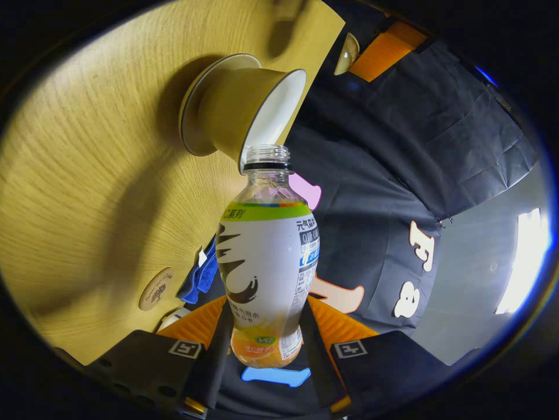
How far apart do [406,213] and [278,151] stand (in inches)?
41.10

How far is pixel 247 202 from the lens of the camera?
91mm

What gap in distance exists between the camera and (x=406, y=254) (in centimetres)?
79.1

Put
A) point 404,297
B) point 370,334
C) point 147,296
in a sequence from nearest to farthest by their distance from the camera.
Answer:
point 370,334
point 147,296
point 404,297

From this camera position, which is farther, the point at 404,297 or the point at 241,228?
the point at 404,297

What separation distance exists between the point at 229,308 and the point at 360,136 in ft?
2.961

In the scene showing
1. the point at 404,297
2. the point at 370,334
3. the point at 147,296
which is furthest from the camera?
the point at 404,297

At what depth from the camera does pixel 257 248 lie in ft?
0.265

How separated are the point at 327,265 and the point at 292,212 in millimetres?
633

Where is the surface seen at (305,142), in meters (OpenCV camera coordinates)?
(0.128, -0.371, 0.839)

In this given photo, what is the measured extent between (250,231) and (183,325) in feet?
0.246

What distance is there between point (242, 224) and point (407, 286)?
1.017m

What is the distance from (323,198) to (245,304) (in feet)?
2.527

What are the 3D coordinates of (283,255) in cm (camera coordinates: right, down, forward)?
(0.2, 2.3, 8.2)

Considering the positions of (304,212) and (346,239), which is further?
(346,239)

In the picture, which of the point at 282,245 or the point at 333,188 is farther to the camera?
the point at 333,188

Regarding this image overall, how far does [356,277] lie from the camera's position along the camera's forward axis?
649 millimetres

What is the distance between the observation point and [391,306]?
2.081 feet

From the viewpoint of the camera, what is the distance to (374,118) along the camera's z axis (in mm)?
688

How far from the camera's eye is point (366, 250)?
722mm

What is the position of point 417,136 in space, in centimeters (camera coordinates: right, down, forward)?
(69.6, -41.7, 66.6)

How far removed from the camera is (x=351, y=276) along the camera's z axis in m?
0.648

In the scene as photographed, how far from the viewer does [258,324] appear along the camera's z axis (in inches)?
3.48
